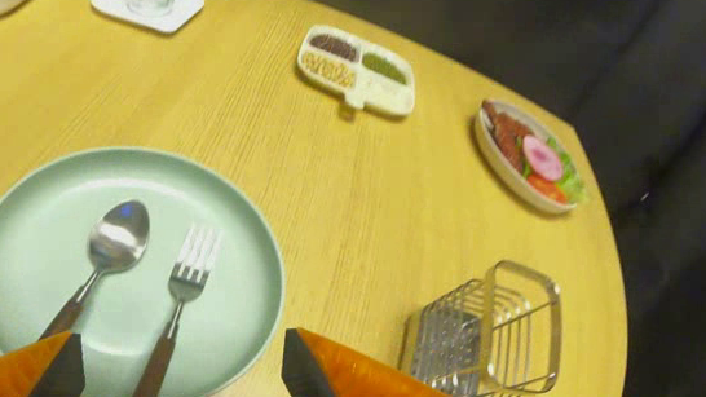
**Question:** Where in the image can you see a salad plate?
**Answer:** (528, 157)

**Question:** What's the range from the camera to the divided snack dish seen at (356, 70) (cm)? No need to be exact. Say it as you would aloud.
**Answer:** fifty centimetres

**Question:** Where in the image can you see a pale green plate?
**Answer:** (42, 208)

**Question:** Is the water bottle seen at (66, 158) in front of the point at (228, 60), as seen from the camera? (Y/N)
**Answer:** can't see any water bottle

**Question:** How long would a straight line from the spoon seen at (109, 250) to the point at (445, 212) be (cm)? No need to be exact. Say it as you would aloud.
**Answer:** thirty-one centimetres

